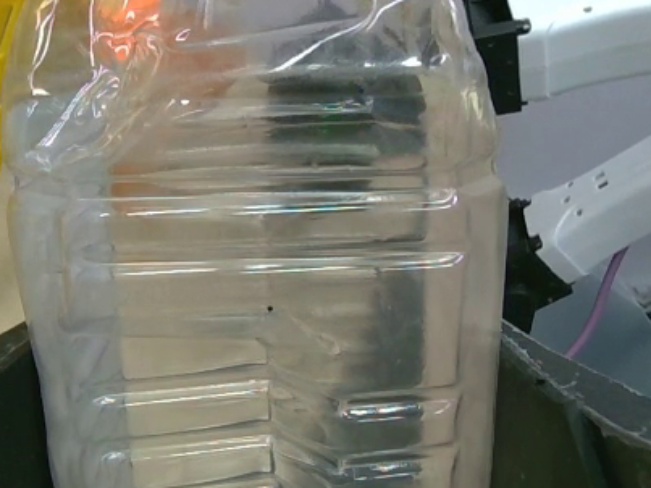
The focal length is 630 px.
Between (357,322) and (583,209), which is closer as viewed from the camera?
(357,322)

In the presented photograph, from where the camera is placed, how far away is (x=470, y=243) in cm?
9.5

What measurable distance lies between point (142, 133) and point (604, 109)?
0.742 metres

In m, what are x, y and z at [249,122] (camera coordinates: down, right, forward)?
(-0.017, -0.011, 0.088)

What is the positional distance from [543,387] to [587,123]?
0.723m

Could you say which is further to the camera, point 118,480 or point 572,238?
point 572,238

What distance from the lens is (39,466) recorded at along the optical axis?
0.369 ft

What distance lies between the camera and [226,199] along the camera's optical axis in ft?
0.294

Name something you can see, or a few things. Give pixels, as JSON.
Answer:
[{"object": "likely crushable clear bottle", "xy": [267, 299]}]

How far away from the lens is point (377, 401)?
0.096 meters

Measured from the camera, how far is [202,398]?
95mm

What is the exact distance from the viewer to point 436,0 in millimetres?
92

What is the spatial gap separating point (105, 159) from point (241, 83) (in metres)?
0.022

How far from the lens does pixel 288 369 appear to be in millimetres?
95

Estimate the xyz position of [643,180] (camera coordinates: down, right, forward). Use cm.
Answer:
(-4.5, 22.5, 44.8)

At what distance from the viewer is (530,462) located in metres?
0.100
